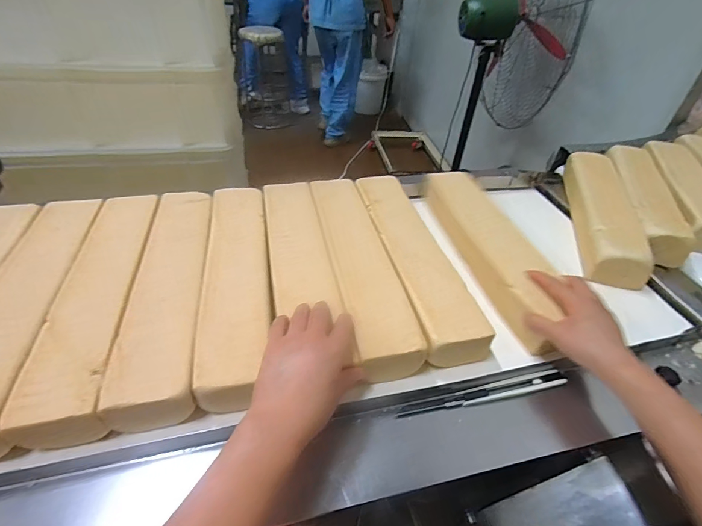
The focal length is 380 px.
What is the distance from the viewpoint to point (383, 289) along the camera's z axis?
0.45m

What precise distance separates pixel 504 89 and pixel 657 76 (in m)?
0.49

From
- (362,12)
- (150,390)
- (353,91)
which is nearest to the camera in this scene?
(150,390)

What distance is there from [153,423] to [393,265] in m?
0.31

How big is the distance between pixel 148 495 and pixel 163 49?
61.8cm

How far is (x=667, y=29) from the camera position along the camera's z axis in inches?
46.01

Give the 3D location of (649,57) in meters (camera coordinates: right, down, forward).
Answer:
(0.967, -0.666, 1.222)

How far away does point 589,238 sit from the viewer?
598 mm

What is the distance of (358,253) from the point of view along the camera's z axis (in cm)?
50.5

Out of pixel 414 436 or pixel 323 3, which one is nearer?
pixel 414 436

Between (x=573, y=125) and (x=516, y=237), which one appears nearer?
(x=516, y=237)

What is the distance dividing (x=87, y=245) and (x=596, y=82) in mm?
1618

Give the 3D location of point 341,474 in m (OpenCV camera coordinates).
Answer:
(-0.008, 0.192, 0.342)

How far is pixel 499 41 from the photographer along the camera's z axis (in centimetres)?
142.7

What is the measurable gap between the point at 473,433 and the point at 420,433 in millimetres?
56

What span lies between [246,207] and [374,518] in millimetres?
940

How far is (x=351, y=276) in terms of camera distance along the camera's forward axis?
1.555 feet

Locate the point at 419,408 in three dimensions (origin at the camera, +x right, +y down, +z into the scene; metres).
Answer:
(0.071, 0.153, 0.395)

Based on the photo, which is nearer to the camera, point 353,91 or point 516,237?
point 516,237

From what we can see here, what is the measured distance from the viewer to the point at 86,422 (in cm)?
33.2

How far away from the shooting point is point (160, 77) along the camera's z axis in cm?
62.2

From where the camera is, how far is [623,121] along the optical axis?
4.394 feet

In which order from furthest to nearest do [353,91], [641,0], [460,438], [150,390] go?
[353,91]
[641,0]
[460,438]
[150,390]
